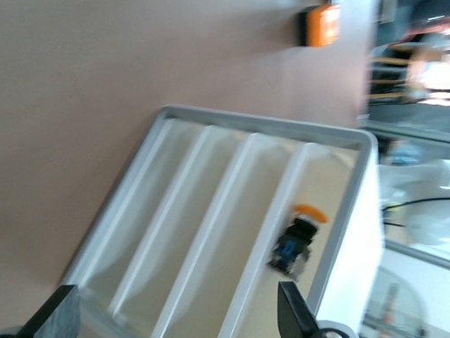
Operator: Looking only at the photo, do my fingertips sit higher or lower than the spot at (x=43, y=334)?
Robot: In the photo, the fingertips appear higher than the spot at (x=43, y=334).
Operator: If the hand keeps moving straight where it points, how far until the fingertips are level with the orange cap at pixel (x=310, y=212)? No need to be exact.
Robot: In the pointing direction, the distance still to close between the jaws and the orange cap at pixel (x=310, y=212) is 20 centimeters.
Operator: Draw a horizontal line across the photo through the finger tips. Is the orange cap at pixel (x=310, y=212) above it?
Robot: Yes.
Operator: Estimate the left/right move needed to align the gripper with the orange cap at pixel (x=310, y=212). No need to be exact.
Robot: The lateral move that lines the hand up with the orange cap at pixel (x=310, y=212) is 13 centimeters to the right.
